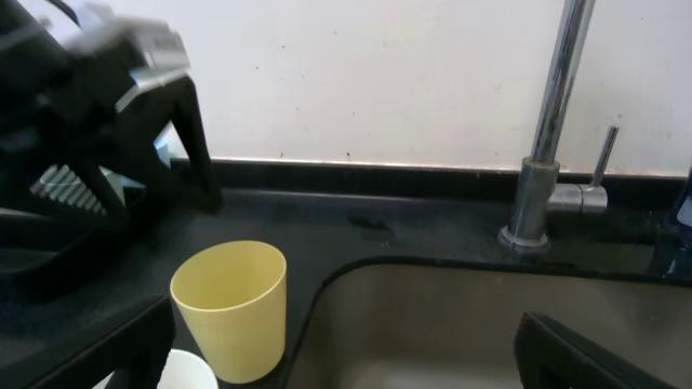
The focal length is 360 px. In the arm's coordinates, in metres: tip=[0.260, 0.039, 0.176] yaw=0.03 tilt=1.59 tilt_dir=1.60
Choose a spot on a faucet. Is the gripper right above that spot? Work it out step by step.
Faucet: at (544, 195)
Spot straight below the gripper: below the picture
Offset right in the picture ≈ 0.198 m
Offset up in the picture ≈ 0.256 m
Picture right, in the arm's axes = (cos(yaw), sin(yaw)) = (cos(0.03), sin(0.03)) = (1.000, 0.030)
Picture up, in the arm's axes = (-sin(yaw), cos(yaw)) = (-0.030, 1.000)
Move = offset right × picture right + offset up × picture up = 0.198 × (1.000, 0.030) + 0.256 × (-0.030, 1.000) = (0.190, 0.262) m
New position = tip + move = (0.260, 0.039) + (0.190, 0.262) = (0.450, 0.301) m
Length of the move = √(0.190² + 0.262²) = 0.324 m
Lined up (within 0.02 m)? 0.324 ≥ 0.02, so no
